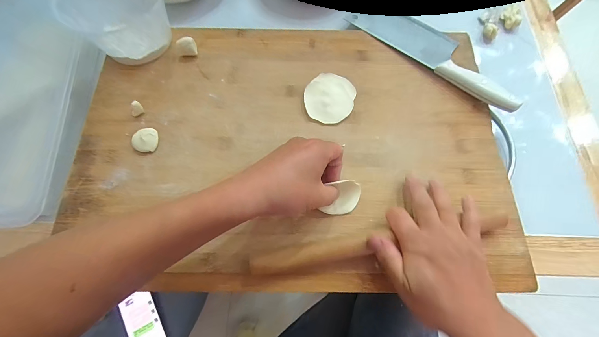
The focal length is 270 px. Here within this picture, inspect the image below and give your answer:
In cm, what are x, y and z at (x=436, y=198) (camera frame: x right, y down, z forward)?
(16.1, 3.5, 32.2)

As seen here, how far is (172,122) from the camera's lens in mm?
386

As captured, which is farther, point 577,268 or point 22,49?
point 22,49

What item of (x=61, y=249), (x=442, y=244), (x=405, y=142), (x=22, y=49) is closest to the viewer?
(x=61, y=249)

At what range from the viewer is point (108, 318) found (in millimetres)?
570

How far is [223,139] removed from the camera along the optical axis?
38.2cm

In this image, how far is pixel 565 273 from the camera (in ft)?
1.138

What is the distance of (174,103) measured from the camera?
15.67 inches

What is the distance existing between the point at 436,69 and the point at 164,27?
0.413 meters

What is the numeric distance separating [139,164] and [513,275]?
0.479 m

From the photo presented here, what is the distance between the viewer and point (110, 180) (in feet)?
1.166

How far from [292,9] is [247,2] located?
8.5 centimetres

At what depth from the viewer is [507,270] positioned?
0.319 metres

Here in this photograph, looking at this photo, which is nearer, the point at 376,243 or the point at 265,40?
the point at 376,243

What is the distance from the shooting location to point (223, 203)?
0.234 meters

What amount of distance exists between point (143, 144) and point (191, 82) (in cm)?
11.7

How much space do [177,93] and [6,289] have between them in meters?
0.292

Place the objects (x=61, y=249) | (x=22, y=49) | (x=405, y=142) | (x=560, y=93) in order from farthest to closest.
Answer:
(x=22, y=49)
(x=560, y=93)
(x=405, y=142)
(x=61, y=249)

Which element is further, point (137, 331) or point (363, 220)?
point (137, 331)

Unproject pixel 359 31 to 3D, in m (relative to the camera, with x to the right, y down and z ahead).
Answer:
(0.098, -0.222, 0.445)

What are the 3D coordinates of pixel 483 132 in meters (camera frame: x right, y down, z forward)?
(0.258, -0.051, 0.384)

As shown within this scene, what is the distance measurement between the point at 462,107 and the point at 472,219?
0.182 m

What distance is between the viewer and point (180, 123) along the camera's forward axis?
386mm
